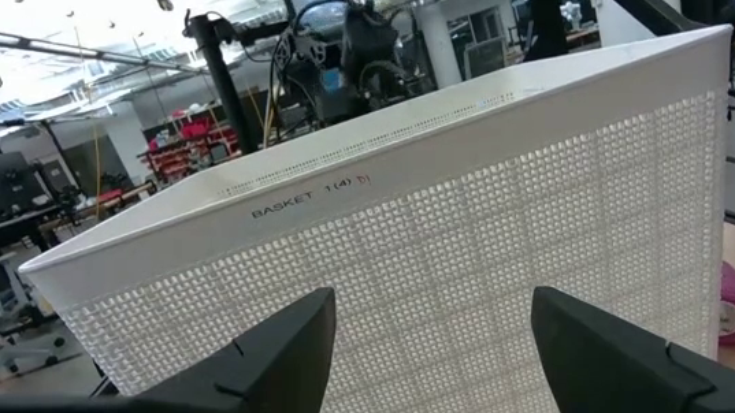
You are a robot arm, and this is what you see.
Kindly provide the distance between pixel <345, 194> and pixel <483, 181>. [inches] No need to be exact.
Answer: 2 inches
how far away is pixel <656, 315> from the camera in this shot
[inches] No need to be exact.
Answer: 8 inches
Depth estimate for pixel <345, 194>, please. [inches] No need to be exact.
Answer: 6 inches
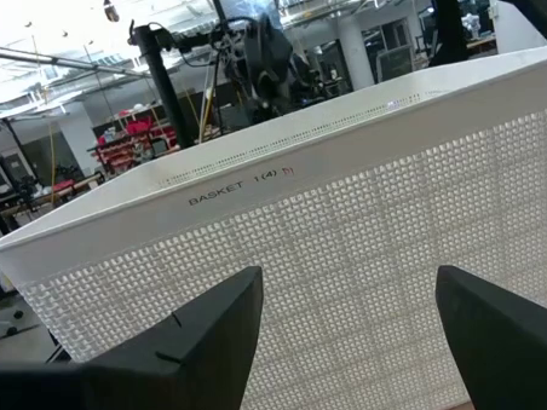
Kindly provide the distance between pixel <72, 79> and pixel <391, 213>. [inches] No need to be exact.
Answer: 210 inches
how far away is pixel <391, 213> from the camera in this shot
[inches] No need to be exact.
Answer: 7 inches
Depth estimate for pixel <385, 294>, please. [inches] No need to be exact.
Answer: 7 inches
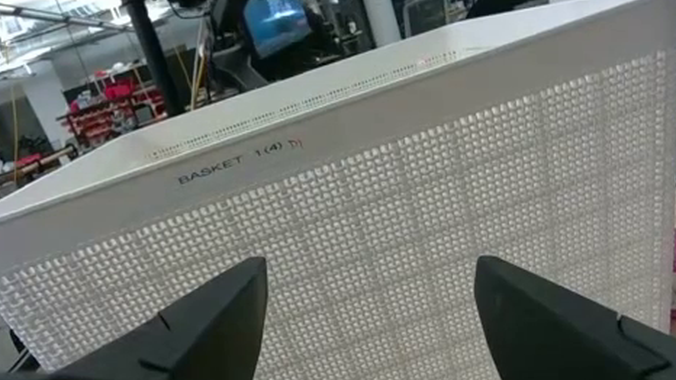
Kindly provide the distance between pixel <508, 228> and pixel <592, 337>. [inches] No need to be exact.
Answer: 5 inches
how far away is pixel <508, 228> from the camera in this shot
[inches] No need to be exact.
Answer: 7 inches
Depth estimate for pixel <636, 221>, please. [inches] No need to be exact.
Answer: 8 inches
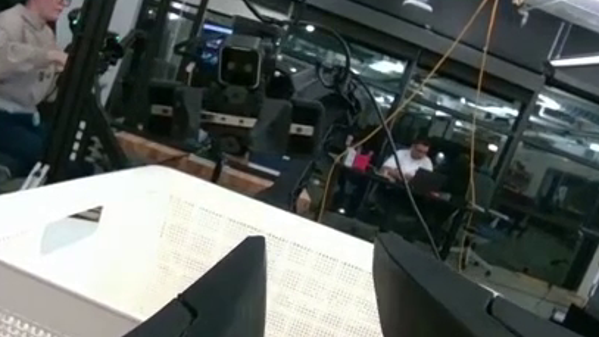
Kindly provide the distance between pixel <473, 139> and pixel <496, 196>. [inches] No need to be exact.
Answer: 22 inches
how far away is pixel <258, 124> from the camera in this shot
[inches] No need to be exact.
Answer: 19 inches
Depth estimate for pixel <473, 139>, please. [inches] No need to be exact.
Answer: 170 inches
